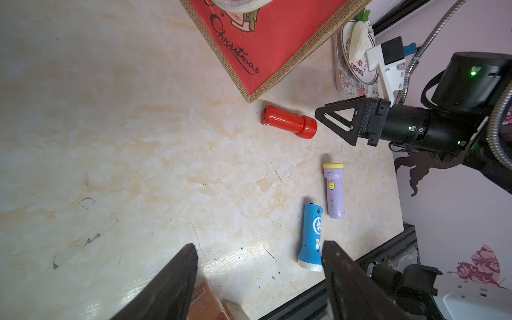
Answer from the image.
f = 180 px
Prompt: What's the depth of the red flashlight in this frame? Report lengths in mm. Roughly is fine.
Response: around 348 mm

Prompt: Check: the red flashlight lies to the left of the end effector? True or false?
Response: false

